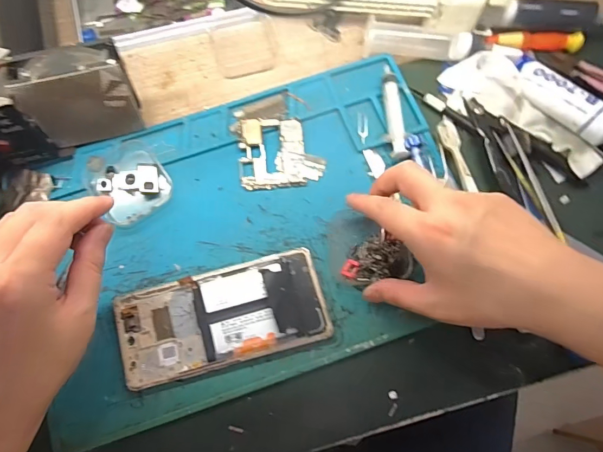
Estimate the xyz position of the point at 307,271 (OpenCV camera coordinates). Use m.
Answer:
(0.004, 0.038, 0.324)

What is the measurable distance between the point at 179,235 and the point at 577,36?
41.3cm

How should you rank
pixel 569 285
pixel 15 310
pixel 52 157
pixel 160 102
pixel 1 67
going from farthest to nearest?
1. pixel 160 102
2. pixel 52 157
3. pixel 1 67
4. pixel 569 285
5. pixel 15 310

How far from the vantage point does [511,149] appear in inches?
14.36

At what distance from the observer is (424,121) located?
15.03 inches

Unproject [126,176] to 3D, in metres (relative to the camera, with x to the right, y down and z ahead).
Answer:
(-0.154, -0.043, 0.334)

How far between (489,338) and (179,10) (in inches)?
16.53

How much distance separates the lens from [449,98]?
0.395m

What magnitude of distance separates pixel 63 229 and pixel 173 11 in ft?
0.966

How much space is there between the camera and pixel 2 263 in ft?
0.625

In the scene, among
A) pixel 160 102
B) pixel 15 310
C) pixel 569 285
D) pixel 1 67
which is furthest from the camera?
pixel 160 102

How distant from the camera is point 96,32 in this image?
390 mm

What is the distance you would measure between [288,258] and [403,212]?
0.323 feet

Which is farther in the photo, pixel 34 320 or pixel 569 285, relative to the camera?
pixel 569 285

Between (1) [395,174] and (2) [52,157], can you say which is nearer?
(1) [395,174]

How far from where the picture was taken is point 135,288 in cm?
31.2

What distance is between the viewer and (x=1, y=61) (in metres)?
0.274

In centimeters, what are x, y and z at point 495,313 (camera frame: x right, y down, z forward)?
(11.7, 5.5, 25.6)

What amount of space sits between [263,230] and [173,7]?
256mm

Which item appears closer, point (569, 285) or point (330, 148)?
point (569, 285)

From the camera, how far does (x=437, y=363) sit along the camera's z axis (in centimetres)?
32.2

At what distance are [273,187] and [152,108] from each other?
0.145m

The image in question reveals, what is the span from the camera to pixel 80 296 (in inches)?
8.77
